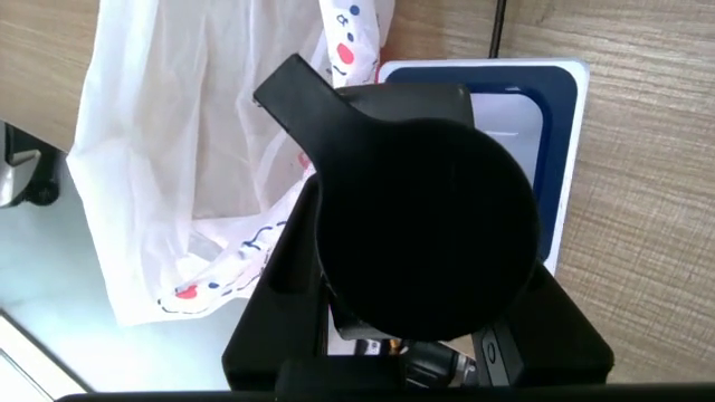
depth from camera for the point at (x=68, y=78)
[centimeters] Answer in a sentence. The estimated depth of the point at (x=68, y=78) from the camera is 43.7 cm.
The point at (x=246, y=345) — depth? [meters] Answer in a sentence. The point at (x=246, y=345) is at a depth of 0.070 m.
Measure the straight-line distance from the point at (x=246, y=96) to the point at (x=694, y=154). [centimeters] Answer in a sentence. The 3D distance between the point at (x=246, y=96) and the point at (x=694, y=154) comes to 27.6 cm.
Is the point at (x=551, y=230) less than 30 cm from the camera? yes
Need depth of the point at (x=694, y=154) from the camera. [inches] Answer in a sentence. The point at (x=694, y=154) appears at a camera distance of 7.0 in.
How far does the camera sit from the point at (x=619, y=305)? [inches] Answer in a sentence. The z-distance from the camera to the point at (x=619, y=305) is 7.7 in.
